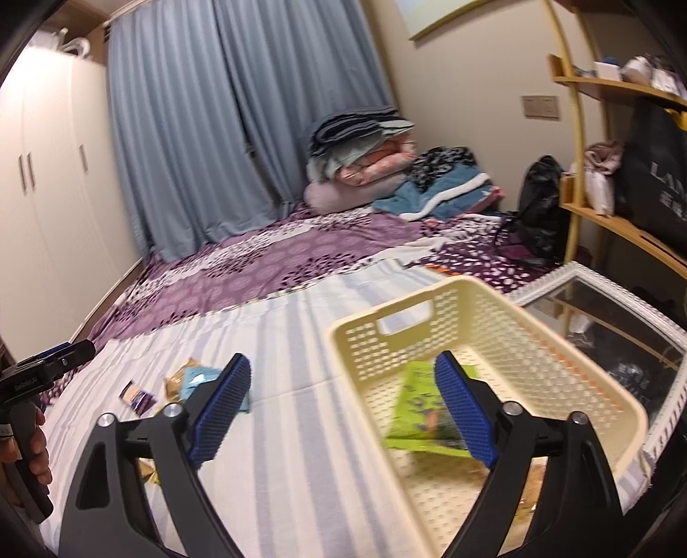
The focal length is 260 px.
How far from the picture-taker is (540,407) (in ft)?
0.661

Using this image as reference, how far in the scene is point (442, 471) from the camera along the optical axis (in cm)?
19.7

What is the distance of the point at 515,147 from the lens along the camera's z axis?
798 millimetres

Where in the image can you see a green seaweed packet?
(423,407)

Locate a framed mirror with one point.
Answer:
(609, 308)

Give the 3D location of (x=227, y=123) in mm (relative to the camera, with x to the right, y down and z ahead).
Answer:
(-666, -925, 1223)

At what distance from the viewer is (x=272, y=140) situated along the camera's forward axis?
137.5 cm

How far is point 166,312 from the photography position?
0.868m

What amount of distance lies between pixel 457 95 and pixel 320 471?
4.798 feet

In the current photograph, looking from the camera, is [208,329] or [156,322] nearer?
[208,329]

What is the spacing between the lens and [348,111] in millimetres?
1146

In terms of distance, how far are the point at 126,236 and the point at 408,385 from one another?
1737 mm

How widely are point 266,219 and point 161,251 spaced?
738 millimetres

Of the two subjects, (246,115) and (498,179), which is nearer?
(498,179)

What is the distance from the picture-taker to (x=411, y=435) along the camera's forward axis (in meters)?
0.179

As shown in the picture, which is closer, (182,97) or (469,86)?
(469,86)

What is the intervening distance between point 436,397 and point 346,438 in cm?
11.5

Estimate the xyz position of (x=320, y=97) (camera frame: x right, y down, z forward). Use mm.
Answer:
(-149, -1222, 1428)

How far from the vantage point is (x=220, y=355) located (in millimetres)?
466
